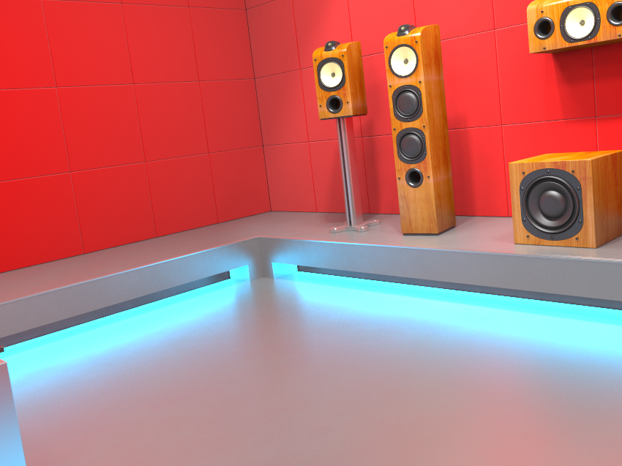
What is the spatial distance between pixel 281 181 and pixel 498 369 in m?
2.91

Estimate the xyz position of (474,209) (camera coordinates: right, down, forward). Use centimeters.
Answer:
(93, -13, 367)

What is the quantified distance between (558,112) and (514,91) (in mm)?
263

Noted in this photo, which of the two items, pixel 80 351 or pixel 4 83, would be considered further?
pixel 4 83

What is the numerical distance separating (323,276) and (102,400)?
1.68m

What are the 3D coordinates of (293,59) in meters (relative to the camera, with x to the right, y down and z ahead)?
(-0.12, -1.20, 4.47)

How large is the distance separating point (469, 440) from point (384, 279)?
1773mm

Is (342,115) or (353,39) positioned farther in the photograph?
(353,39)

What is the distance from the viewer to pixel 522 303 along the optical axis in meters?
2.81

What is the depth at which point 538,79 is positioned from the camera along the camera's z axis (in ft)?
10.6

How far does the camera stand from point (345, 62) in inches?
136

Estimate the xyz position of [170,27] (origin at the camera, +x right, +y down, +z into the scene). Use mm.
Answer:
(-932, -1368, 4297)

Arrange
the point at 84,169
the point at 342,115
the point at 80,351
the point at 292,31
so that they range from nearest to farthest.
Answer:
the point at 80,351 → the point at 342,115 → the point at 84,169 → the point at 292,31

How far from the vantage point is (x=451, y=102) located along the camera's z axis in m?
3.64

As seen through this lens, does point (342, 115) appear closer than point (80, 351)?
No

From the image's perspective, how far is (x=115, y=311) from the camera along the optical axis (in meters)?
3.47

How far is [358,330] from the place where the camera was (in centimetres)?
272

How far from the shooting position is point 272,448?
1810 millimetres

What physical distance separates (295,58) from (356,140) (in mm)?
764

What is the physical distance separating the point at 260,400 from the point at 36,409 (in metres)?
0.81

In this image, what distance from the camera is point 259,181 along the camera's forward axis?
488 cm

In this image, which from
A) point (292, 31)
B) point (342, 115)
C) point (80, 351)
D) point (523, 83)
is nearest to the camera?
point (80, 351)

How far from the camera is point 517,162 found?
2769 millimetres
